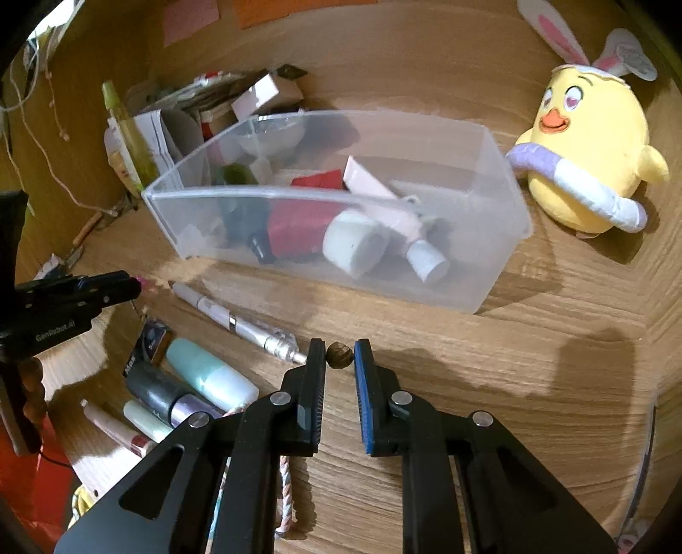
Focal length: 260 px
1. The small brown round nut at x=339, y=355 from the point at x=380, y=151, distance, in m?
approximately 0.207 m
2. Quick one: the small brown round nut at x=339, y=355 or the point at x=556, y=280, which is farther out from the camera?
the point at x=556, y=280
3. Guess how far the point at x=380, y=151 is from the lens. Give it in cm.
approximately 23.9 cm
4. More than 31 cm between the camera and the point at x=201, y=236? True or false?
false
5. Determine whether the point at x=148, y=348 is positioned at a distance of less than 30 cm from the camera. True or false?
true
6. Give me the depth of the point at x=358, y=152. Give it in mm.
approximately 248 mm
